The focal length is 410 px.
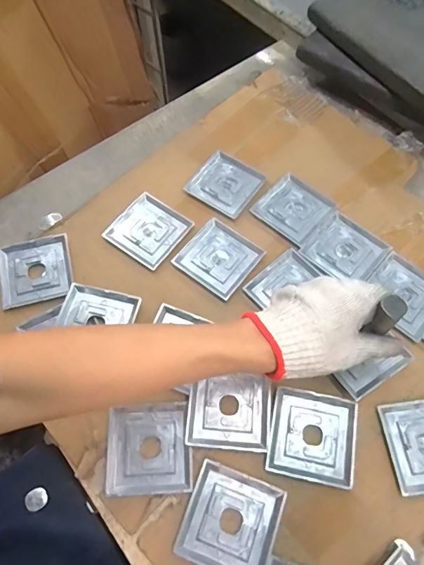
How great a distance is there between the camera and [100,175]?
2.023ft

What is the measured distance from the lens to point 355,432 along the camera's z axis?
0.448m

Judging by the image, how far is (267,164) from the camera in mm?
610

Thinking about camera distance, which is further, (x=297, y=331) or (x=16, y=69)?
(x=16, y=69)

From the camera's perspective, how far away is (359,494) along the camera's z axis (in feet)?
1.383

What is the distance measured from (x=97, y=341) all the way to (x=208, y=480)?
0.700ft

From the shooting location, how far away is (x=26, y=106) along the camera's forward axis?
0.687 metres

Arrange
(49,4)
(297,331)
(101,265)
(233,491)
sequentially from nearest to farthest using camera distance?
(297,331)
(233,491)
(101,265)
(49,4)

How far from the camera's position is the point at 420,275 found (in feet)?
1.745

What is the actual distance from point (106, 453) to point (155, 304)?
0.581ft

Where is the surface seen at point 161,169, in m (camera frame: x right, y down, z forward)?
(-0.073, -0.165, 0.603)

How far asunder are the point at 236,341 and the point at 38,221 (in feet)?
1.213

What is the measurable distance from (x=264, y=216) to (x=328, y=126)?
0.660ft

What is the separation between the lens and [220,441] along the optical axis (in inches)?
17.37

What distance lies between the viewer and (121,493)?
1.395ft

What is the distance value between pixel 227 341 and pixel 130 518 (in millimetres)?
220

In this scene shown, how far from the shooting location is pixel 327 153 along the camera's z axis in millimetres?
622

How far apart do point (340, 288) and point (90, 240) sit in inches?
13.35

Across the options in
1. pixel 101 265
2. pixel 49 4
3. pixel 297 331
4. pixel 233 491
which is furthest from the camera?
pixel 49 4

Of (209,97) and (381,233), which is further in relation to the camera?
(209,97)

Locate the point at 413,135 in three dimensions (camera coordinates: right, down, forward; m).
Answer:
(0.300, -0.220, 0.616)

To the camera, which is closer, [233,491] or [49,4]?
[233,491]

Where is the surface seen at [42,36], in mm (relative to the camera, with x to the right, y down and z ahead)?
(-265, -386, 644)
